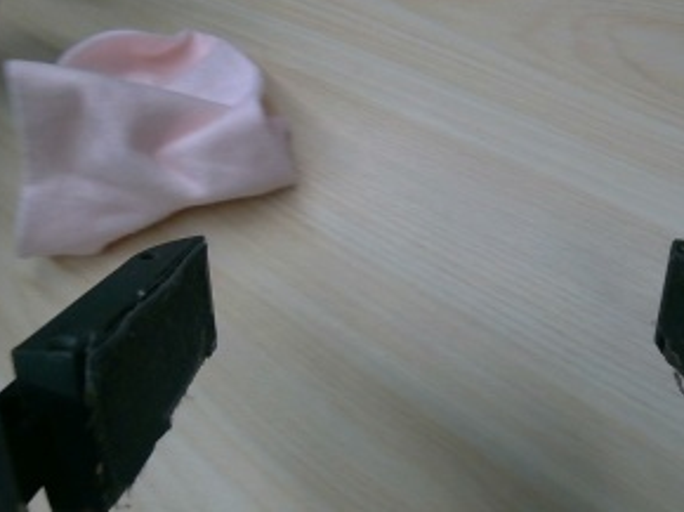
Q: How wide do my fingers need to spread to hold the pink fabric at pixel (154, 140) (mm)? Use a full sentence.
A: A grasp on the pink fabric at pixel (154, 140) requires a jaw opening of about 78 millimeters.
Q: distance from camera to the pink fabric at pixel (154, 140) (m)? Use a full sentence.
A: The distance between the lens and the pink fabric at pixel (154, 140) is 0.170 meters.
